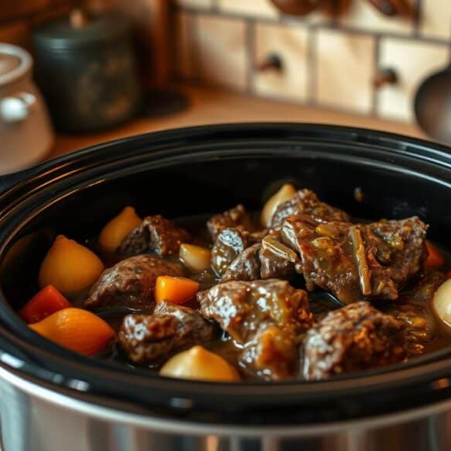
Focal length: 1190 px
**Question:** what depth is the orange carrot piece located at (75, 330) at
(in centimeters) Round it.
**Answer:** 59

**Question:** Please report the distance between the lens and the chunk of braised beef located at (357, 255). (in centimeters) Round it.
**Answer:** 63

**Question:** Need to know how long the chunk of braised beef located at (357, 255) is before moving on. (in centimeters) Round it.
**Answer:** 8

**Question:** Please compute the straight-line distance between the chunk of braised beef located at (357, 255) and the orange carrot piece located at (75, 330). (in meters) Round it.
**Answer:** 0.15

